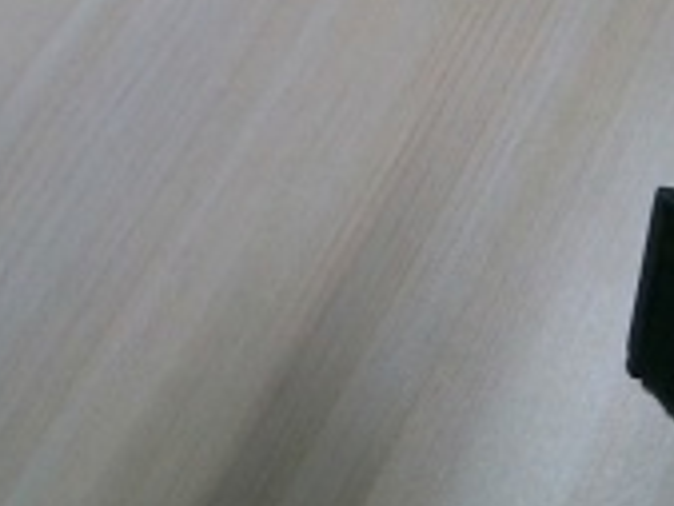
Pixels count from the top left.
> Please tell me the depth of the point at (496,364) as seen from the camera.
Seen from the camera, the point at (496,364) lies at a depth of 162 mm.
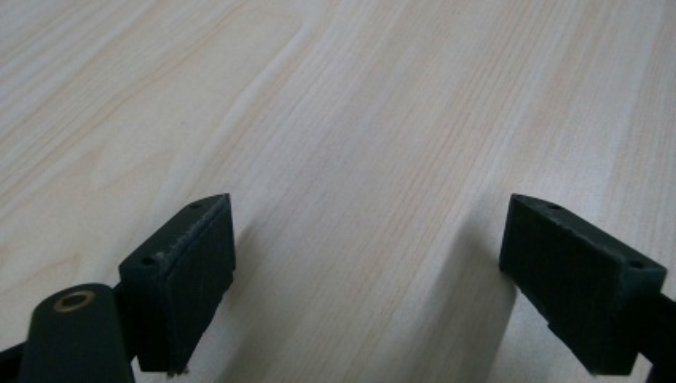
> Please tell me the depth of the point at (19,323) as seen from the camera.
Seen from the camera, the point at (19,323) lies at a depth of 95 mm.
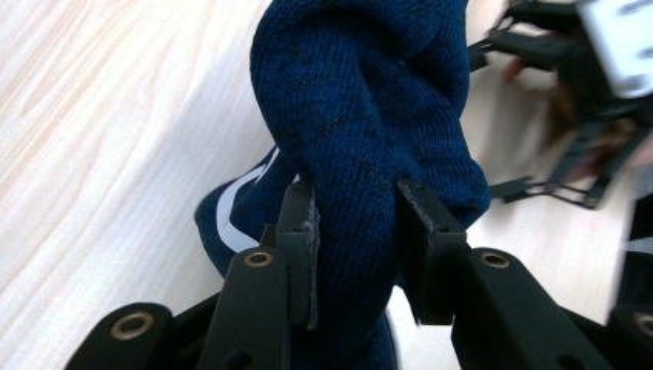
> Please tell me the depth of the point at (133,202) as seen from the camera.
Seen from the camera, the point at (133,202) lies at a depth of 208 mm.
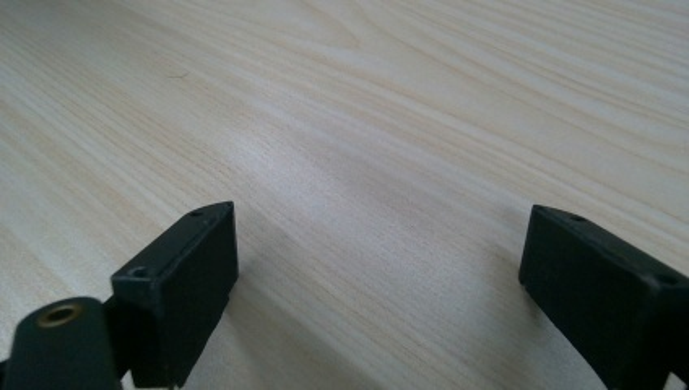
> Please tell me the depth of the point at (449,86) as seen from the camera.
Seen from the camera, the point at (449,86) lies at a depth of 139 mm.
